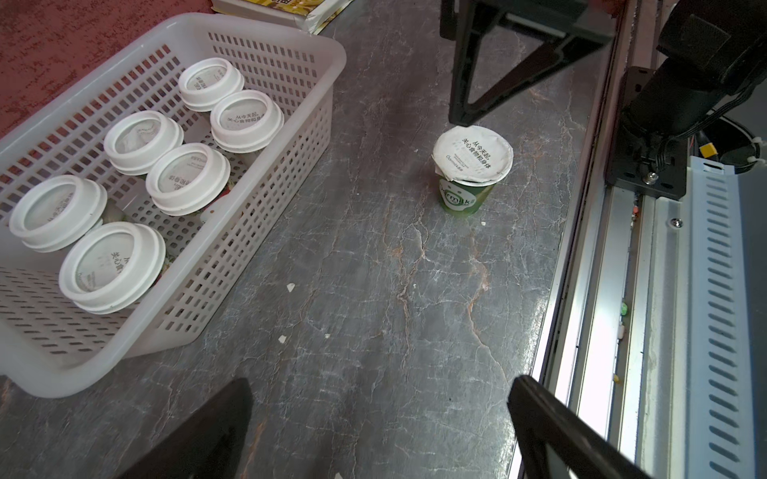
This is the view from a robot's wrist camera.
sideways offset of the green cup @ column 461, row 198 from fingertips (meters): right: 0.079
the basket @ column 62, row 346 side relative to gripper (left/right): left
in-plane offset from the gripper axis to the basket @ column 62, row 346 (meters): left: 0.218; down: 0.057
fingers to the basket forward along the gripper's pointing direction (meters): 0.070
